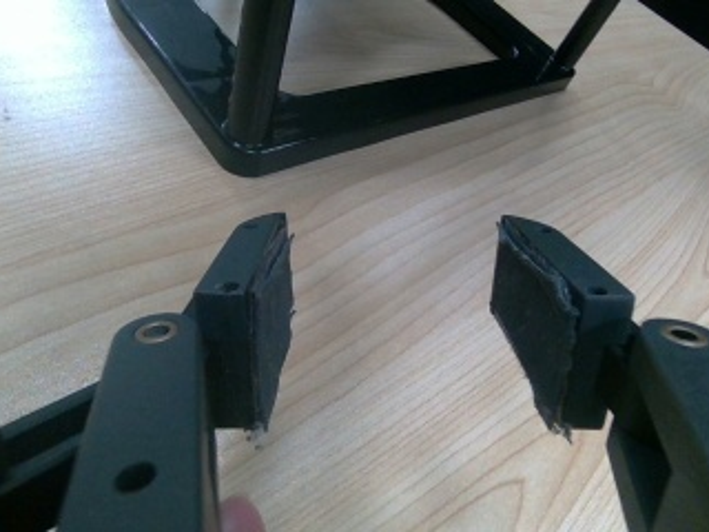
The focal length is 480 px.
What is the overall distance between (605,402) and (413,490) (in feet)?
0.261

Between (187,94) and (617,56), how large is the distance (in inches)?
14.99

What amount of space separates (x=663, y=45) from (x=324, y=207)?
1.522 ft

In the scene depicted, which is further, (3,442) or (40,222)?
(40,222)

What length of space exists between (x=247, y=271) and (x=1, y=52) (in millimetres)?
188

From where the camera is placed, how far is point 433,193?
0.223 metres

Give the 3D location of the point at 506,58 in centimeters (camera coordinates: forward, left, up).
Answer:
(30.6, -9.7, 13.3)

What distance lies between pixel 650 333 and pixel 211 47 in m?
0.216

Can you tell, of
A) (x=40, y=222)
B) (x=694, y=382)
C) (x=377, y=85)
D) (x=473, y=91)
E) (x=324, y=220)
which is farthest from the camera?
(x=473, y=91)

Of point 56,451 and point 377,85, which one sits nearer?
point 56,451

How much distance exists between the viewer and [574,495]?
0.155 m

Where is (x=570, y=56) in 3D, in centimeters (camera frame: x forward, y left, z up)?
(32.0, -14.6, 14.1)

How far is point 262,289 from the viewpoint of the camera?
85 millimetres

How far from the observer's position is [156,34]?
0.701ft

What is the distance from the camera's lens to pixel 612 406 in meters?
0.077

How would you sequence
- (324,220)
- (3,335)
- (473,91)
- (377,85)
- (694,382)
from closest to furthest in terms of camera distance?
(694,382) < (3,335) < (324,220) < (377,85) < (473,91)

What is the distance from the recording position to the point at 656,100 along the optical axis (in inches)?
14.85

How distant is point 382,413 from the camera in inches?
5.98

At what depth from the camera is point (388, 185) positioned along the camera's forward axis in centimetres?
21.8

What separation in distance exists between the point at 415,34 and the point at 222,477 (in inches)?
11.42

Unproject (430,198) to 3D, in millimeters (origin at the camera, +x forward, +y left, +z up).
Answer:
(222, -35, 31)

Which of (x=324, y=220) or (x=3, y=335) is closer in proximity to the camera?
(x=3, y=335)

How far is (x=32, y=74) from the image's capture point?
19.2 cm
